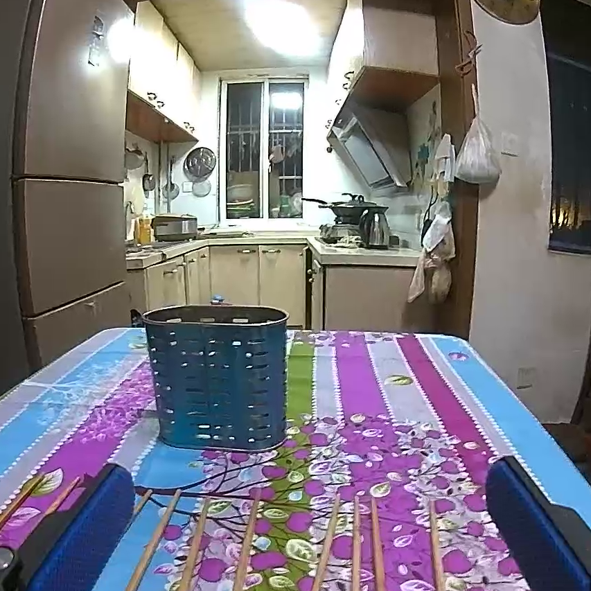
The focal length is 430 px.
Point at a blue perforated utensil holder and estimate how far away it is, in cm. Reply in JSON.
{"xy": [217, 358], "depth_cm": 40.7}
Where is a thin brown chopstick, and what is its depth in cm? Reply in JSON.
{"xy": [198, 533], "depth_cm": 31.3}
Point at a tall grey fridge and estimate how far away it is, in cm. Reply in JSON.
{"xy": [25, 86], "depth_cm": 71.4}
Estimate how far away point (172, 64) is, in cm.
233.1
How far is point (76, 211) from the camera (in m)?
1.039
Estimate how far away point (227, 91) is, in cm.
324.2
